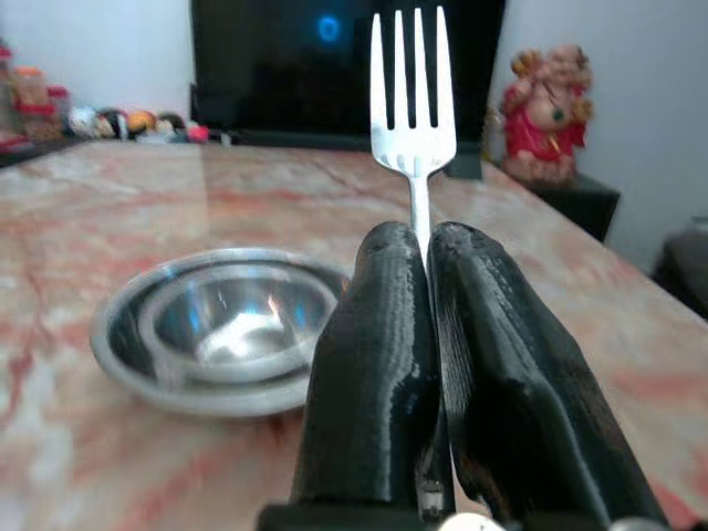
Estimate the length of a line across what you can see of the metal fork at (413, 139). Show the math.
Actual size ≈ 2.2 cm
Edges: (372, 143), (455, 136)
Size in the image = √((455 − 372)² + (143 − 136)²) = 83 px
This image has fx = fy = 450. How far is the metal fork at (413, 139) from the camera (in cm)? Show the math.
Distance = focal length × actual size ÷ size in the image = 450 × 2.2 ÷ 83 = 11.9 cm
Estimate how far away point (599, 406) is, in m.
0.063
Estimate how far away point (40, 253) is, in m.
0.438
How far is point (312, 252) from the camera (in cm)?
47.1
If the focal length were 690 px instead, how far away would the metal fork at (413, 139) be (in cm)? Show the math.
Distance = focal length × actual size ÷ size in the image = 690 × 2.2 ÷ 83 = 18.3 cm
